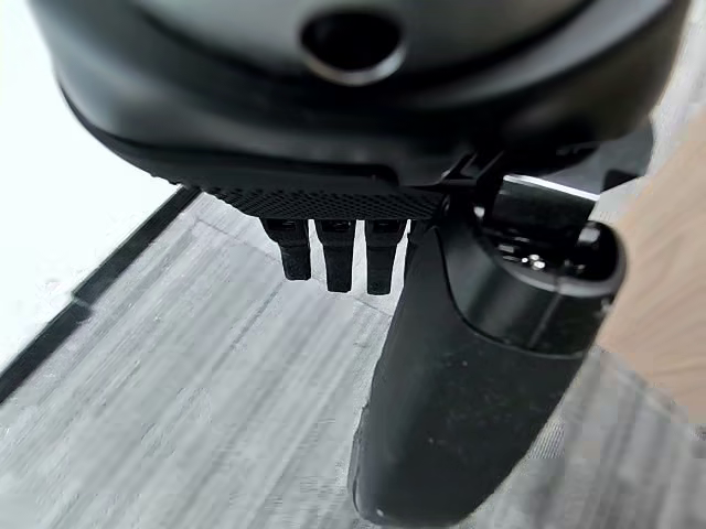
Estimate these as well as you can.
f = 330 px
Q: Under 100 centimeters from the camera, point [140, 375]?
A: Yes.
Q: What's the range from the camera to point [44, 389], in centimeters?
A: 60.2
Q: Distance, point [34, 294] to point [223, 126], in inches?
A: 31.0
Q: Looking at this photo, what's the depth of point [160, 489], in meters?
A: 0.504
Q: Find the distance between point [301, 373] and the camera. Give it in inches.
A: 22.0
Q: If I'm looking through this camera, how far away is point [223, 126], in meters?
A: 0.052
